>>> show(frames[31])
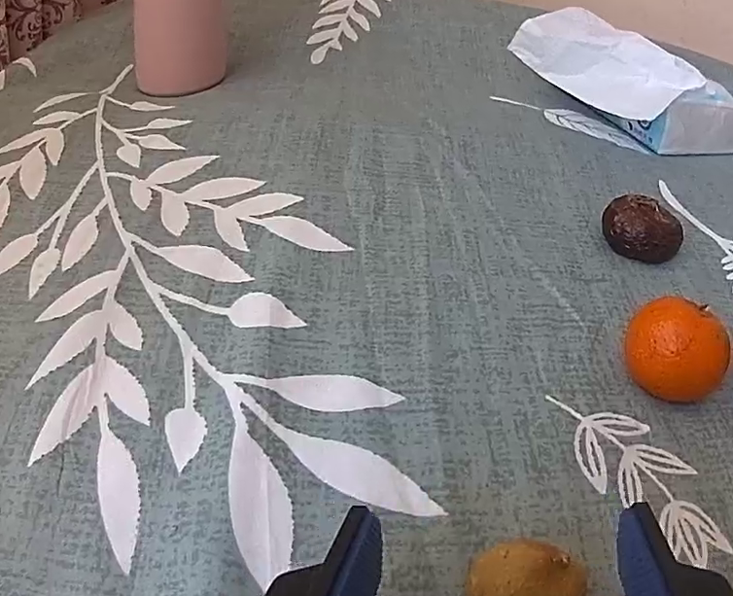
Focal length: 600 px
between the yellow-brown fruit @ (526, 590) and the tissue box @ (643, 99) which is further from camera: The tissue box is farther.
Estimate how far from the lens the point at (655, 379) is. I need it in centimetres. About 18.2 centimetres.
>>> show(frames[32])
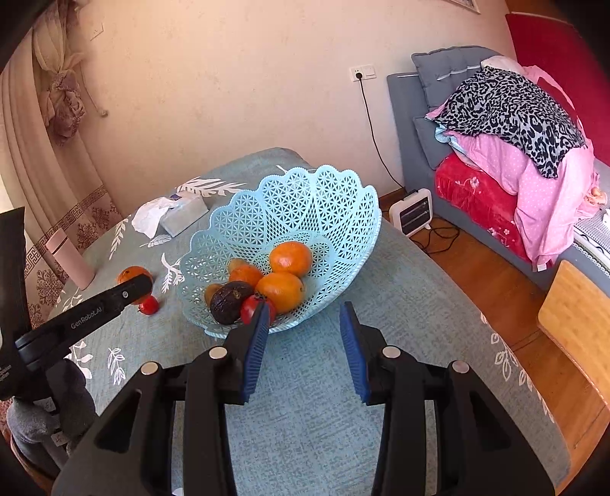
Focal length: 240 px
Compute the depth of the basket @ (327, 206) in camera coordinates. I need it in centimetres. That's 26.9 centimetres.
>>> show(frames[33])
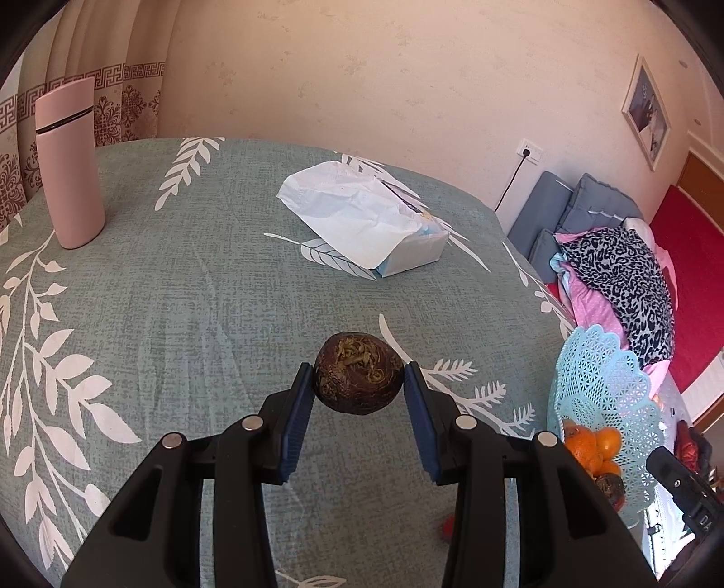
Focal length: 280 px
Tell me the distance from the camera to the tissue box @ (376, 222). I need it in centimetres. 22.7 centimetres from the camera.
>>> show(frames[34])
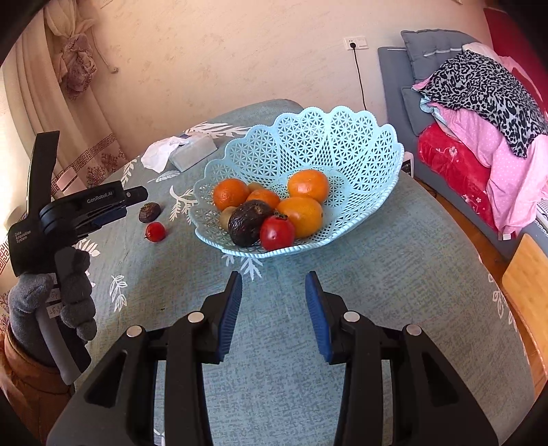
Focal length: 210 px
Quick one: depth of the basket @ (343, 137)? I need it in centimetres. Close to 22.9 centimetres.
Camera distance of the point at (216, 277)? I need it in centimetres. 19.1 centimetres, roughly.
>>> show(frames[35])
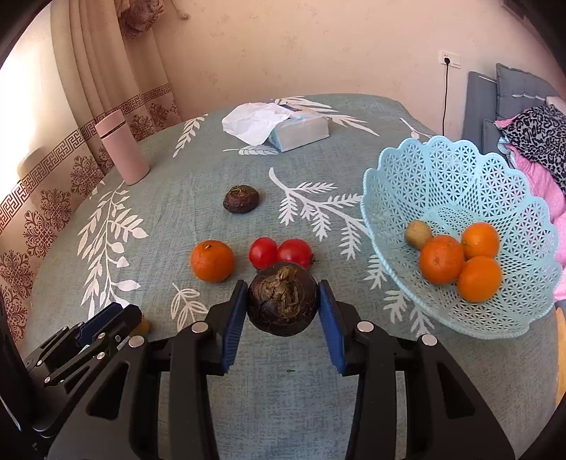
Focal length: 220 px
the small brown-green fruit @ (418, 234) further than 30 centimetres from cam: no
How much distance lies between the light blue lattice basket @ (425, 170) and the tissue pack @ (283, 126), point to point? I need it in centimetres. roughly 20.3 centimetres
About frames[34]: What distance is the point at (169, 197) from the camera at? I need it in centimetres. 33.4 centimetres.
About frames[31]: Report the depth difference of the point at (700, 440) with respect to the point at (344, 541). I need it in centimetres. Close to 7.8 centimetres.
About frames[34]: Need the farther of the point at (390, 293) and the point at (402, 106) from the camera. The point at (402, 106) is further.
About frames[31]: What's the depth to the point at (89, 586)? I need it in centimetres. Its depth is about 13.0 centimetres.
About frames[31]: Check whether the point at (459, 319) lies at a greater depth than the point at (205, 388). yes
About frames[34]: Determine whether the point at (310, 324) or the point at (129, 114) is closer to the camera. The point at (310, 324).
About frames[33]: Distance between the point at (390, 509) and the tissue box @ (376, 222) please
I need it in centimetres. roughly 21.1 centimetres
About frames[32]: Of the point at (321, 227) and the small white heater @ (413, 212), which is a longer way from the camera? The small white heater @ (413, 212) is more distant.
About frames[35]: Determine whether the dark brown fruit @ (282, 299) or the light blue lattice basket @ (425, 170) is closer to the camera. The nearer one is the dark brown fruit.
